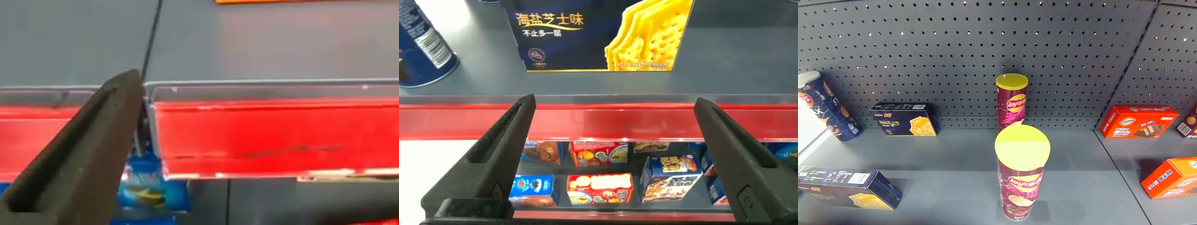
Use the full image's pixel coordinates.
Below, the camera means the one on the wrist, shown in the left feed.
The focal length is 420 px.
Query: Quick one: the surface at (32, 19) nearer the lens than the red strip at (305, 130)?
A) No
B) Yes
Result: A) No
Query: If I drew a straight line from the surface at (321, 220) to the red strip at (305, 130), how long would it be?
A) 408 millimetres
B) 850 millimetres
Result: A) 408 millimetres
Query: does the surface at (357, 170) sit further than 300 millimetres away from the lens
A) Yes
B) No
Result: B) No
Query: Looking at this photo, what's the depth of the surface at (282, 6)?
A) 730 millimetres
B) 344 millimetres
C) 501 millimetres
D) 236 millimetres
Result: D) 236 millimetres
